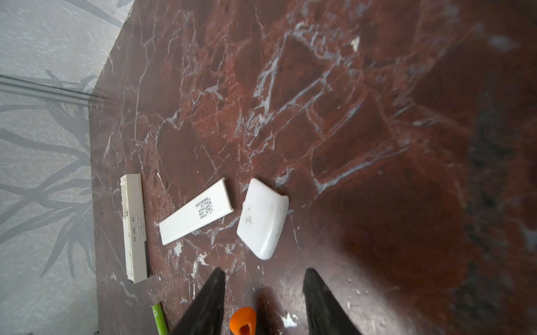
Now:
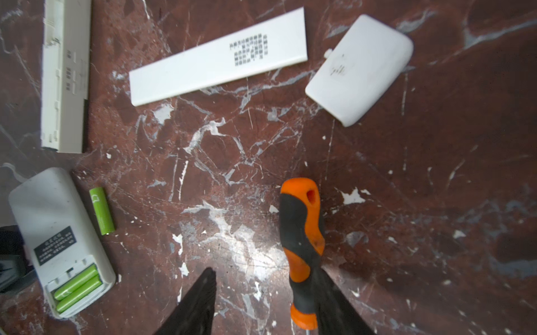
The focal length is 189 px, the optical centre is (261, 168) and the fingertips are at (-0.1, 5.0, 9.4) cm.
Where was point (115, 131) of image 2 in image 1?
[160, 261]
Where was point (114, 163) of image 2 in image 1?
[162, 284]
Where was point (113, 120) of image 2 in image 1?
[158, 253]
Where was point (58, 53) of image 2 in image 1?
[128, 221]
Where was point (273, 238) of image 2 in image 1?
out of view
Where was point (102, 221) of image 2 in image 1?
[160, 331]
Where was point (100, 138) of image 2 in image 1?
[155, 266]
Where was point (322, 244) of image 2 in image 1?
out of view
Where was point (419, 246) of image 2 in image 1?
out of view
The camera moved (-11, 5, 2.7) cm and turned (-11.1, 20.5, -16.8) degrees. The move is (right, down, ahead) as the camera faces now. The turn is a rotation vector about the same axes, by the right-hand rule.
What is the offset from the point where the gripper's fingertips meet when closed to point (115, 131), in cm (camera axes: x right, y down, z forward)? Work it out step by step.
Match in image 1: (160, 261)
Lens distortion: small
Corrected for the turn = (160, 261) rotated by (11.1, -20.5, 16.8) degrees = (33, 190)
Shift in x = 33 - 115 = -82 px
Pixels from centre = 33 - 261 = -228 px
Depth = (focal length × move right - pixels from centre × move ahead) / shift = (189 × (-11) - (-228) × 2.7) / (-82) = (-2079 - (-615.6)) / (-82) = -1463.4 / (-82) = 17.8 cm
Right of the camera ≈ -13.7 cm
Down from the camera ≈ -3.3 cm
From the fingertips = (right, down, depth) - fingertips = (-13.7, -3.3, 17.8) - (-0.1, 5.0, 9.4) = (-13.6, -8.3, 8.4) cm
Is that point where the fingertips would close? no
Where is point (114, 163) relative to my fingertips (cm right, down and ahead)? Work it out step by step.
Match in image 1: (162, 284)
Lens distortion: small
Corrected for the turn = (162, 284) rotated by (11.1, -20.5, 16.8) degrees = (32, 217)
Shift in x = 32 - 114 = -82 px
Pixels from centre = 32 - 261 = -229 px
Depth = (focal length × move right - pixels from centre × move ahead) / shift = (189 × (-11) - (-229) × 2.7) / (-82) = (-2079 - (-618.3)) / (-82) = -1460.7 / (-82) = 17.8 cm
Right of the camera = (x - centre x) × depth / focal length = (114 - 261) × 17.8 / 189 = -13.8 cm
Down from the camera = (y - centre y) × depth / focal length = (163 - 168) × 17.8 / 189 = -0.5 cm
From the fingertips = (right, down, depth) - fingertips = (-13.8, -0.5, 17.8) - (-0.1, 5.0, 9.4) = (-13.7, -5.5, 8.4) cm
Is that point where the fingertips would close? no
